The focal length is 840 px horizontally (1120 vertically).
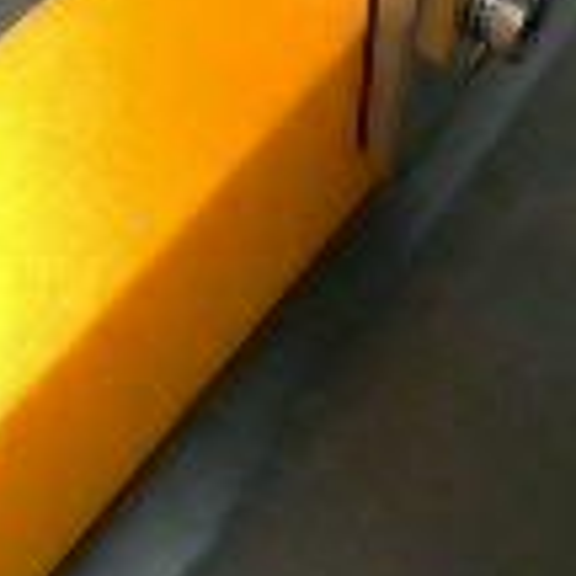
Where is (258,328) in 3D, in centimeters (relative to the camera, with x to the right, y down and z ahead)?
(-0.5, 0.5, 14.4)

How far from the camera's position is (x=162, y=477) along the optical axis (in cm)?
13.4

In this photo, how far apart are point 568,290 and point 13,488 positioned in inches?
2.85

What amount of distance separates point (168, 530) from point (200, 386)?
0.059 feet

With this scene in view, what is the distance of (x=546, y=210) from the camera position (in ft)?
0.409

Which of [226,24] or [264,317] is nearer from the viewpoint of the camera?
[226,24]

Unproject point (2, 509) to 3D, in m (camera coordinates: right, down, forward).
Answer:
(-0.035, 0.020, 0.102)

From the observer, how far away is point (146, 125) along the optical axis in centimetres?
10.8

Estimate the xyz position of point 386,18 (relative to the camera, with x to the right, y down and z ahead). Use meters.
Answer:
(0.013, -0.026, 0.107)

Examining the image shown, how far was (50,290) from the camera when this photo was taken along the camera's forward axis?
0.099m

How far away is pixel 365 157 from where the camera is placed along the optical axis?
0.134 metres

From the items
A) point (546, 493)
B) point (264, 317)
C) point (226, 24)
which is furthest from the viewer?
point (264, 317)

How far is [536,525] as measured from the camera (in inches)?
3.48

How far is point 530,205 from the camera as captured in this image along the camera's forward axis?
0.128 metres

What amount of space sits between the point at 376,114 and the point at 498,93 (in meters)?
0.057

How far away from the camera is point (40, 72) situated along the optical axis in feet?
0.366

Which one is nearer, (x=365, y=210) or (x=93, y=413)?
(x=93, y=413)

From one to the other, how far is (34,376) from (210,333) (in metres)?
0.032

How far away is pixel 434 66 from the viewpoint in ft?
0.375

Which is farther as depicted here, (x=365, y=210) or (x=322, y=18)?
(x=365, y=210)

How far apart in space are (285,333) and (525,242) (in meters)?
0.042

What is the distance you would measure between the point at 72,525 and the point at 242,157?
46 mm

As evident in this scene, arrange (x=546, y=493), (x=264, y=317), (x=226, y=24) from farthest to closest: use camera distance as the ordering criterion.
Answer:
(x=264, y=317) > (x=226, y=24) > (x=546, y=493)
